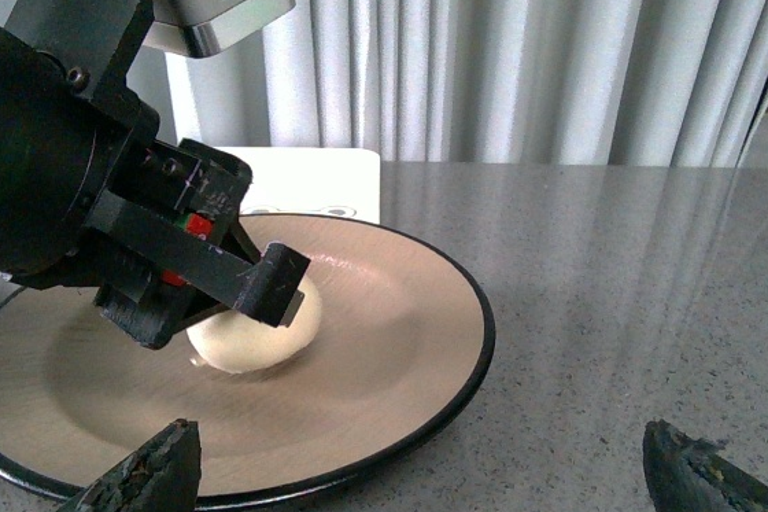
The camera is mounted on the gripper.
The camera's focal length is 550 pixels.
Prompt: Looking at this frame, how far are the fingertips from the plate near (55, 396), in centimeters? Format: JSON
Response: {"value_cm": 18.2}

